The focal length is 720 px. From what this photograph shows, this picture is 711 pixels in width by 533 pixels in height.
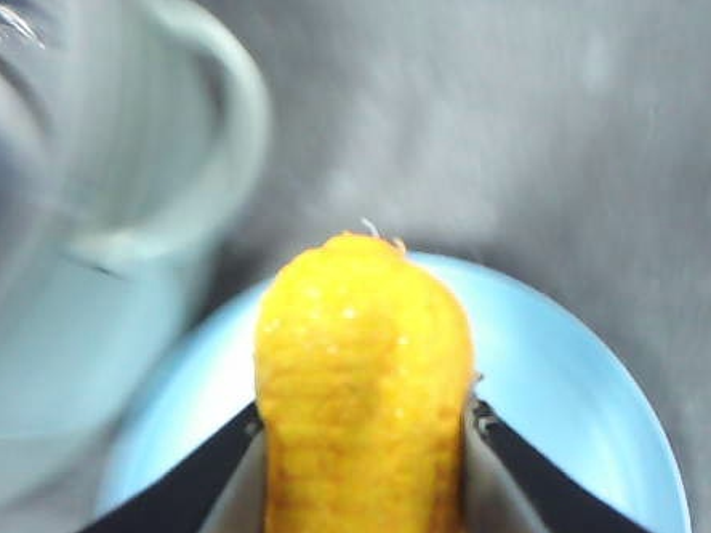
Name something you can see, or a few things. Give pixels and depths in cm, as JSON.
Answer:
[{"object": "corn", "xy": [361, 408], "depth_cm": 10.9}, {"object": "plate", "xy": [577, 408], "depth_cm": 26.9}]

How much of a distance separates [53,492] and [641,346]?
233 mm

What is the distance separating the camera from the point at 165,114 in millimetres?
189

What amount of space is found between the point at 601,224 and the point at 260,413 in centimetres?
21.1

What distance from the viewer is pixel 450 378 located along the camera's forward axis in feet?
0.38

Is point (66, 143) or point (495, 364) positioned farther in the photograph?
point (495, 364)

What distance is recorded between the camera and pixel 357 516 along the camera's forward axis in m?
0.11

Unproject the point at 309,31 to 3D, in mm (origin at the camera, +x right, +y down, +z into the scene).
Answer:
(-20, -102, 316)

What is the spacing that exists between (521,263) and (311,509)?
199 mm

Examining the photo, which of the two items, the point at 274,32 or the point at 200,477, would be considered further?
the point at 274,32

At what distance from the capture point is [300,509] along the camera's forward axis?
0.11 meters

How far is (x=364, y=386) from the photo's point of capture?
109 millimetres

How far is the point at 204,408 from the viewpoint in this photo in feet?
0.88

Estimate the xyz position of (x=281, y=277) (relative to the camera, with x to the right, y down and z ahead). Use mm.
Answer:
(-12, 2, 121)

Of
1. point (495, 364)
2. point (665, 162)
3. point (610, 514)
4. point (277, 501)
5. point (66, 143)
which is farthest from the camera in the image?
point (665, 162)

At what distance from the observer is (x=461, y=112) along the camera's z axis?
0.30m

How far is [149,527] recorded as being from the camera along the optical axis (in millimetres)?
85

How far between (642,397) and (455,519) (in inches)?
6.48
